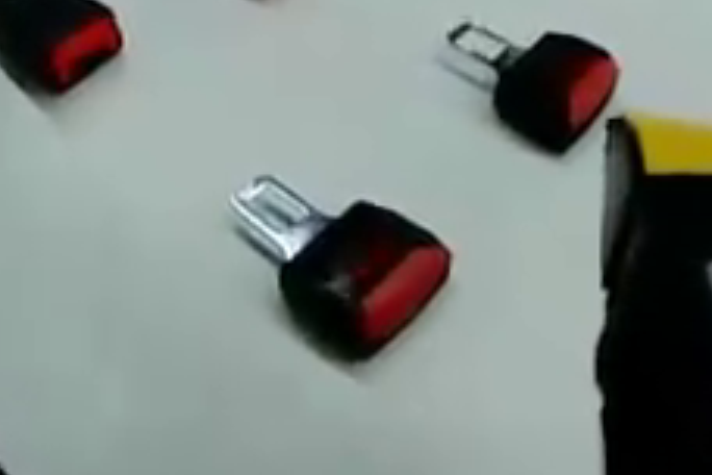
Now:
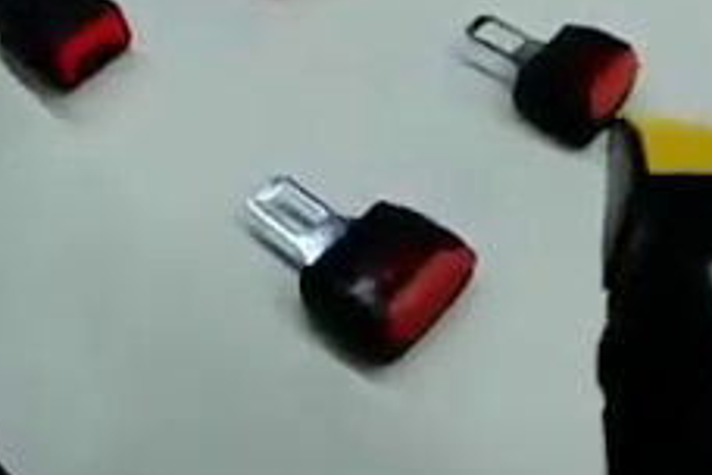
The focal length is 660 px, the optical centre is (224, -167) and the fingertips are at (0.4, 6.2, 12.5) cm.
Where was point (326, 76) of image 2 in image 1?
[311, 80]
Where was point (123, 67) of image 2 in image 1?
[114, 70]
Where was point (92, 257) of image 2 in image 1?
[81, 254]
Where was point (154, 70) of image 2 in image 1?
[145, 74]
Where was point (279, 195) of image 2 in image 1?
[262, 194]
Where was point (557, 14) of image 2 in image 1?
[538, 21]
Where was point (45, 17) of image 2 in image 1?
[40, 21]
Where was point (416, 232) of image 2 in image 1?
[394, 231]
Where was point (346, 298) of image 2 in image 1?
[323, 294]
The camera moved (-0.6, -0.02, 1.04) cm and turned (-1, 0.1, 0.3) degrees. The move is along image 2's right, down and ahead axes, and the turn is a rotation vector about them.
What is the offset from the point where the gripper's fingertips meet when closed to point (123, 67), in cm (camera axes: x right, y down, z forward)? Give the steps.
Match in image 1: (114, 70)
Lens distortion: too large to triangulate
Estimated depth ≈ 32.3 cm
Right of the camera ≈ -5.2 cm
Down from the camera ≈ 12.1 cm
Offset = (right, down, depth) − fingertips = (-5.2, 12.1, 32.3) − (0.4, 6.2, 12.5) = (-5.6, 5.9, 19.8) cm
Between the fingers? no
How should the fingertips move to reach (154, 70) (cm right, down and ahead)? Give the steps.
Match in image 1: (145, 74)
Lens distortion: too large to triangulate
Estimated depth ≈ 31.9 cm
Right of the camera ≈ -3.5 cm
Down from the camera ≈ 12.0 cm
Offset = (right, down, depth) − fingertips = (-3.5, 12.0, 31.9) − (0.4, 6.2, 12.5) = (-3.9, 5.8, 19.4) cm
Between the fingers? no
